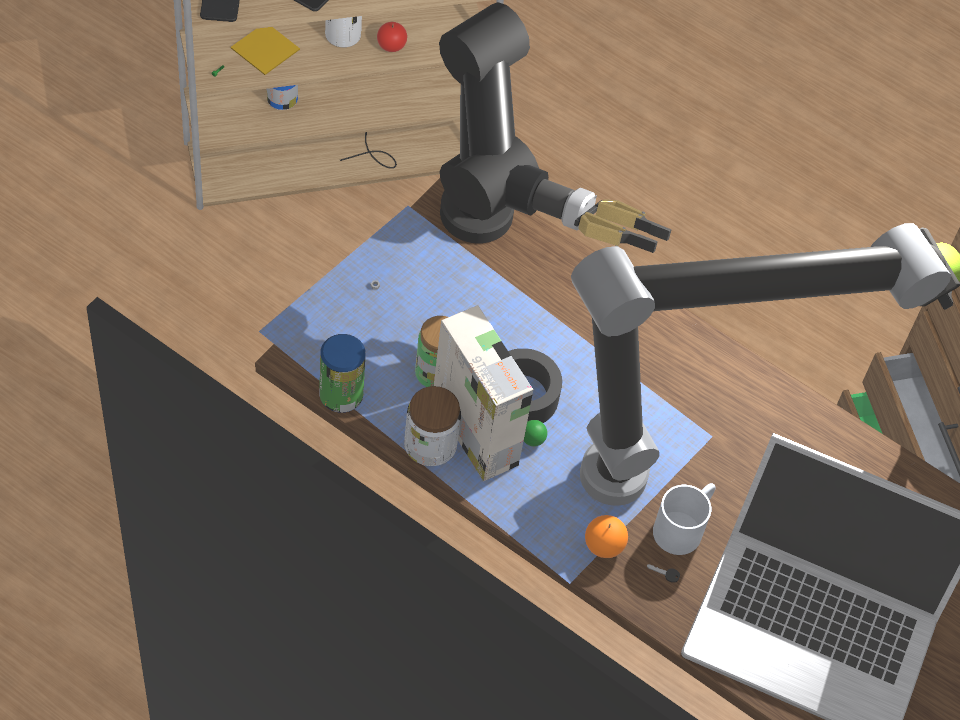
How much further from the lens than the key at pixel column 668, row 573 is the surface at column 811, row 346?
The camera's distance to the surface at column 811, row 346 is greater than its distance to the key at pixel column 668, row 573 by 1.36 meters.
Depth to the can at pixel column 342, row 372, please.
The can at pixel column 342, row 372 appears at a camera distance of 2.86 meters.
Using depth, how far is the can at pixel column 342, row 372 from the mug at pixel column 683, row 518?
Straight-line distance, the can at pixel column 342, row 372 to the mug at pixel column 683, row 518: 0.54 meters.
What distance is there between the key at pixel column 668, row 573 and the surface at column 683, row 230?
The distance separating the key at pixel column 668, row 573 and the surface at column 683, row 230 is roughly 1.63 meters.
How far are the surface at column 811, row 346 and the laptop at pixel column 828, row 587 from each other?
In the real scene, the surface at column 811, row 346 and the laptop at pixel column 828, row 587 are separated by 1.42 meters, point to point.
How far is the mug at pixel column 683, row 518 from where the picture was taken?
Seen from the camera, the mug at pixel column 683, row 518 lies at a depth of 2.90 meters.
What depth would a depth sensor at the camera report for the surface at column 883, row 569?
The surface at column 883, row 569 is at a depth of 2.82 meters.
